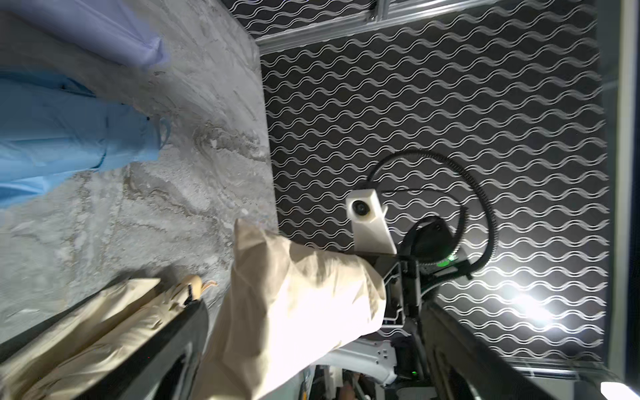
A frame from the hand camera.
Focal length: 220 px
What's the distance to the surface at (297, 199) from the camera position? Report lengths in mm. It's about 797 mm away.
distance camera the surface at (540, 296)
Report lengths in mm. Its depth is about 640 mm.
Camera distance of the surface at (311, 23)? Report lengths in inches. Around 27.9 in.
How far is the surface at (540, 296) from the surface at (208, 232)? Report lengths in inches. I'd say 35.5 in.
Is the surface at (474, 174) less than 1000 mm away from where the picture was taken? yes
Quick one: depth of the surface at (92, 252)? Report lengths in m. Somewhere near 0.242 m.
